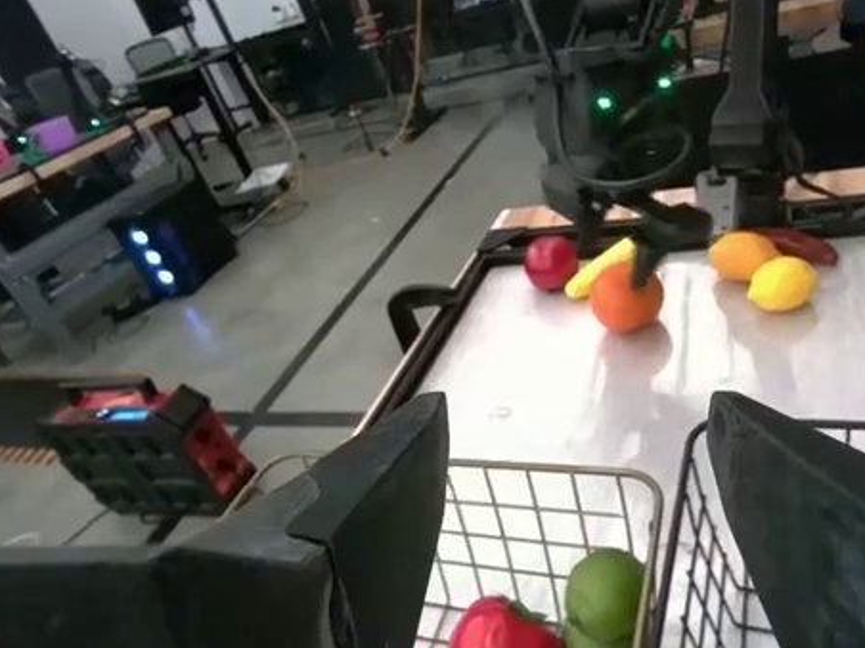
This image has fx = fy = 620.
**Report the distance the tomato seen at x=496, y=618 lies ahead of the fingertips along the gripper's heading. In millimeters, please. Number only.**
181

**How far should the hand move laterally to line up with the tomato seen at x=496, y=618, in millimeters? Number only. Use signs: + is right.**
-25

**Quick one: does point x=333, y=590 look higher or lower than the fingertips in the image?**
lower

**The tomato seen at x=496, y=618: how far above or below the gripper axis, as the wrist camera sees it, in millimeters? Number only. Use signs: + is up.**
-232

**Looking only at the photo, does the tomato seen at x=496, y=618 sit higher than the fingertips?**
no

